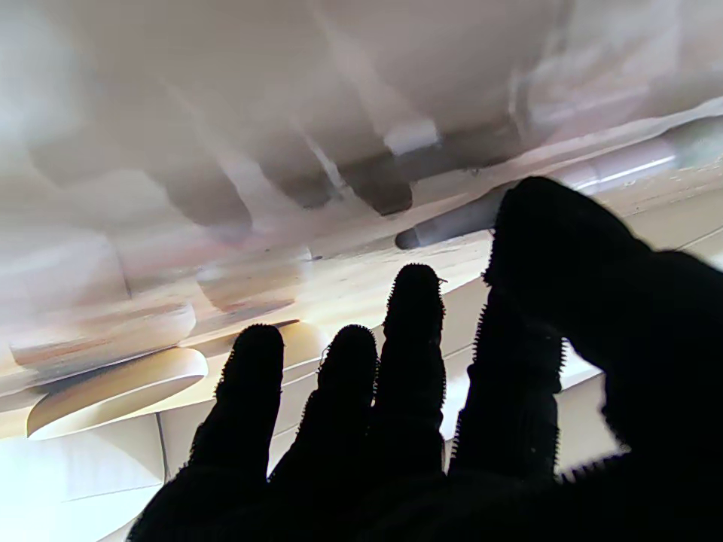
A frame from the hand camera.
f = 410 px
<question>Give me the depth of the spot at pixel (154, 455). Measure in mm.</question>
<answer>464 millimetres.</answer>
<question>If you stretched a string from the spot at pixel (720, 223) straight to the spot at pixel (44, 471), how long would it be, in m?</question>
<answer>0.791 metres.</answer>
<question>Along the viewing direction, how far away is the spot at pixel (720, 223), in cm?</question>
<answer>43.4 centimetres.</answer>
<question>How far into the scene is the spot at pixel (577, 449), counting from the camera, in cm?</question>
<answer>41.5 centimetres.</answer>
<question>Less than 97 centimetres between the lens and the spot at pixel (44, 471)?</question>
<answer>Yep.</answer>
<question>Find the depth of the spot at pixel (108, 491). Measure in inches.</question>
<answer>18.0 inches.</answer>
